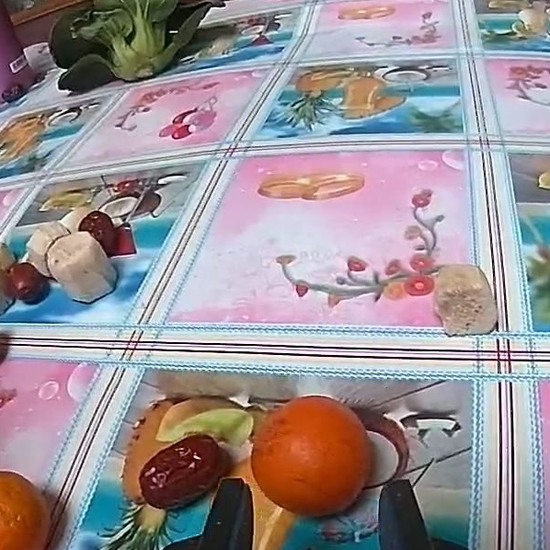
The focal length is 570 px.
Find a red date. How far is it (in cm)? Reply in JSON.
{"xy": [190, 466], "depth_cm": 16.4}
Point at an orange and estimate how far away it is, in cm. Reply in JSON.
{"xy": [313, 450], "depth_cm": 14.6}
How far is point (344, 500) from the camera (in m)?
0.148
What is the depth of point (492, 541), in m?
0.147
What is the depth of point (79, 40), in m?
0.412
